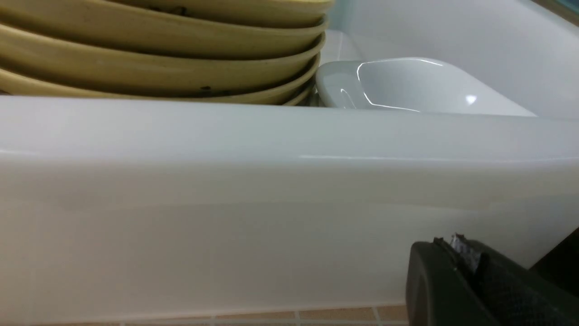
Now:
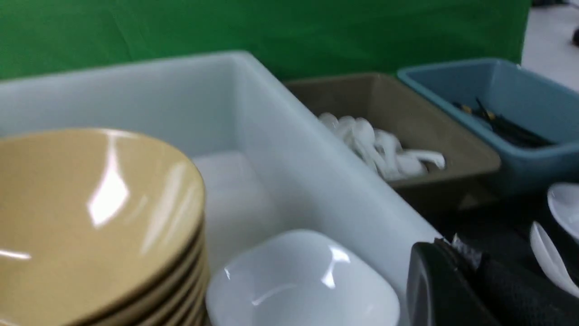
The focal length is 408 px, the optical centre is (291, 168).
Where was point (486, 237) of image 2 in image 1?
out of view
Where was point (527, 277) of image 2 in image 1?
on the gripper
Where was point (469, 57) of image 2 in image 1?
out of view
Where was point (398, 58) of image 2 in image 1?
out of view
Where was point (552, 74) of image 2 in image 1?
out of view
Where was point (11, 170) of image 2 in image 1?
out of view
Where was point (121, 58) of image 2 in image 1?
out of view
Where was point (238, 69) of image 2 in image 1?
out of view
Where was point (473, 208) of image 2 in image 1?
out of view
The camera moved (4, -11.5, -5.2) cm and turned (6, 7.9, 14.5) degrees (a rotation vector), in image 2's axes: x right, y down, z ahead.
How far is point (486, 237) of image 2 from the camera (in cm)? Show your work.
Match in image 1: out of view, so can't triangulate
Depth by eye ≈ 51.4 cm
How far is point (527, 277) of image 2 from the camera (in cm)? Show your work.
Match in image 1: it moves with the camera, so can't triangulate
Depth by eye ≈ 9.4 cm
